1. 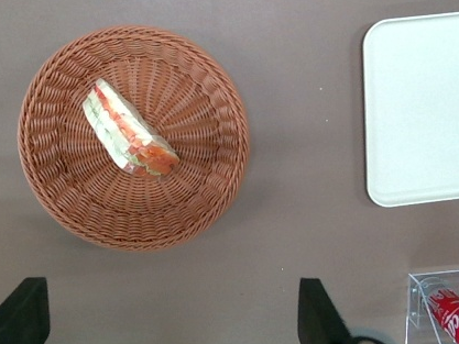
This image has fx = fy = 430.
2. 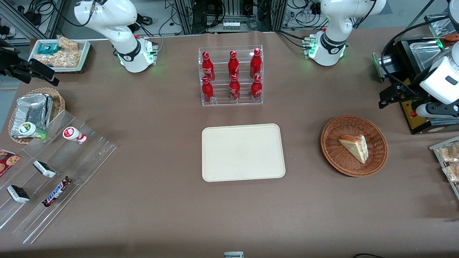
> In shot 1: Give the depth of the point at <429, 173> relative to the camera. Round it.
~0.64 m
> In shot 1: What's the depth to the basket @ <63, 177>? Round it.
~0.58 m
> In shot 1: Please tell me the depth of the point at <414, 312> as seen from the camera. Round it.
~0.70 m
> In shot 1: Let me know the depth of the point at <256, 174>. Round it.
~0.62 m
